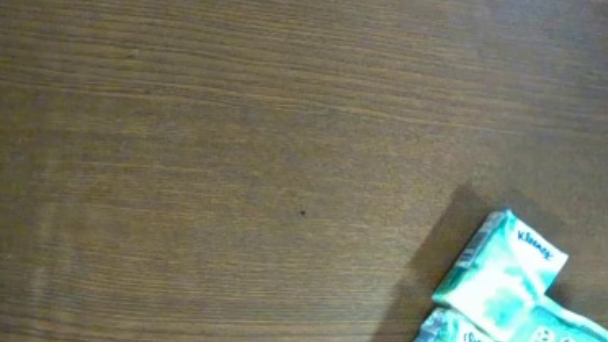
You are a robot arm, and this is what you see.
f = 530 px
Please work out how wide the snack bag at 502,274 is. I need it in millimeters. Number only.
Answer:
55
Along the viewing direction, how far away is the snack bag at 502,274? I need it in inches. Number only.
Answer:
13.5
